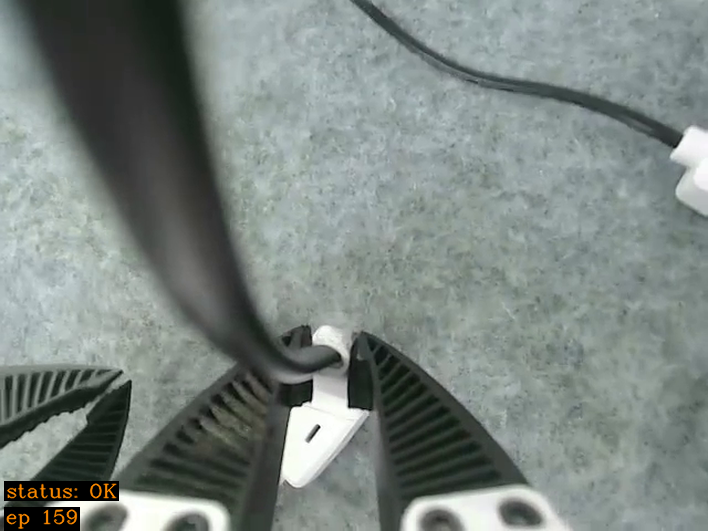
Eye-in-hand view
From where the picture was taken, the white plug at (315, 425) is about 16.2 cm away.
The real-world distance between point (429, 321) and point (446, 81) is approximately 9.3 cm.
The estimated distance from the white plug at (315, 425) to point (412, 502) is 8.7 cm.
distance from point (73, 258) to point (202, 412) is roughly 15.7 cm
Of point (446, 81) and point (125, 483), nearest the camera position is point (125, 483).
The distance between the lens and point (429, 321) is 18.0 cm.
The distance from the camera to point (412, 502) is 7.9 cm.
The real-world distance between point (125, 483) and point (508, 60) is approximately 18.3 cm.
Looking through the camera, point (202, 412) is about 9.5 cm away.
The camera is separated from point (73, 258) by 21.7 cm.
